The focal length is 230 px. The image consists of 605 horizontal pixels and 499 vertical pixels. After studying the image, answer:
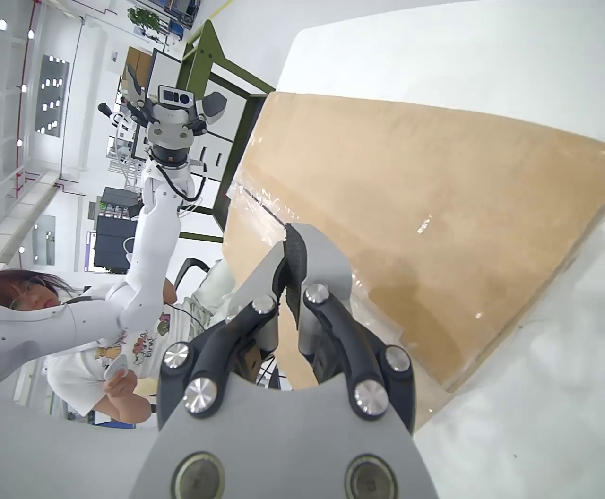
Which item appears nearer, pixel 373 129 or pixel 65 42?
pixel 373 129

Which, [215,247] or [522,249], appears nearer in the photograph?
[522,249]

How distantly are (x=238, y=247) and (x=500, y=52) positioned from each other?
382 millimetres

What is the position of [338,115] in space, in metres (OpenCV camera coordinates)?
(0.037, -0.100, 0.178)

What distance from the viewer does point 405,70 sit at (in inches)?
12.00

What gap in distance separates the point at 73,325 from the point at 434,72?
28.69 inches

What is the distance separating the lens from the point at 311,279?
0.309 feet

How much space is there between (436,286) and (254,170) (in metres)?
0.238

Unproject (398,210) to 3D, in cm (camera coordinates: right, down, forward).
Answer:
(6.3, -1.7, 13.3)

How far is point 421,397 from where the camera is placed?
11.3 centimetres

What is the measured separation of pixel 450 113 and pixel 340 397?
0.144 m

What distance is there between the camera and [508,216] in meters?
0.091

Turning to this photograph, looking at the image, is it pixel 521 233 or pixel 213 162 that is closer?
pixel 521 233

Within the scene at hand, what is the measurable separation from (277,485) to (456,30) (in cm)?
43.0

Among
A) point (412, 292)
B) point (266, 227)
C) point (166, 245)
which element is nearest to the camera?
point (412, 292)

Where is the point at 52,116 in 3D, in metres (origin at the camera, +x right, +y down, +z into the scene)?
(-4.855, -2.499, 4.176)

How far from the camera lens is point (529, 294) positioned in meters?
0.083

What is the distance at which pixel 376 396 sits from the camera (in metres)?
0.054

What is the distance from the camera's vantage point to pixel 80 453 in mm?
259

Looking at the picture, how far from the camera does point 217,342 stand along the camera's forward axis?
2.68 inches

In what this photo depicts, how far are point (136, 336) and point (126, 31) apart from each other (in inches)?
247.96

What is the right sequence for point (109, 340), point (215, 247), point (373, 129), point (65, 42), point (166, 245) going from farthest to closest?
point (65, 42), point (215, 247), point (109, 340), point (166, 245), point (373, 129)

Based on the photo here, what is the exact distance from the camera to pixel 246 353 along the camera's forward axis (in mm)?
74
